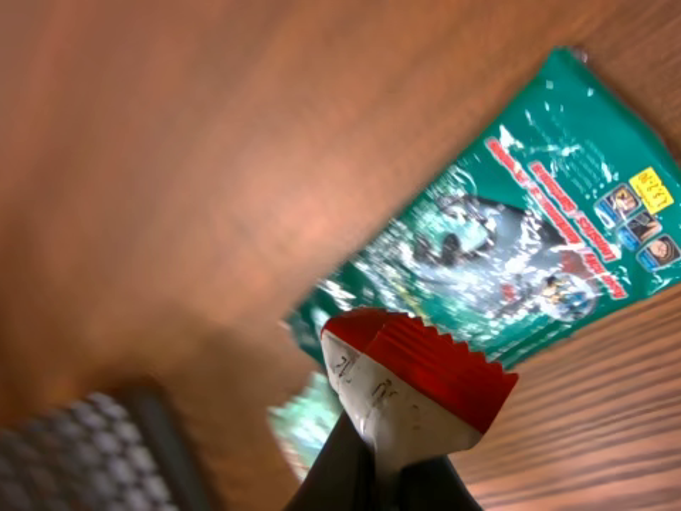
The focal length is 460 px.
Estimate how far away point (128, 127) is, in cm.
45.5
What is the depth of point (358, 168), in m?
0.338
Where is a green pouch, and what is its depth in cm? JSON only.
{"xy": [561, 224], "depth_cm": 26.2}
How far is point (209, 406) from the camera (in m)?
0.496
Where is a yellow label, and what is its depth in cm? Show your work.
Location: (649, 186)
Edges: (640, 173), (662, 208)
Size in the image = √((662 - 640)² + (208 - 173)²) = 41 px
Actual size ≈ 2.1 cm
Distance = focal length × actual size / size in the image = 460 × 2.1 / 41 = 23.6 cm
